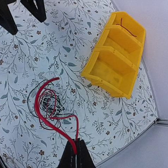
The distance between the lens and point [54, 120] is 14 in.
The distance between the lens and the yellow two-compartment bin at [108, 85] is 14 in.
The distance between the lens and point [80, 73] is 16 in.
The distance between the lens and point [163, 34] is 16 in.
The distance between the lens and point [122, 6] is 21 in.
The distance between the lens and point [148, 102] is 21 in.
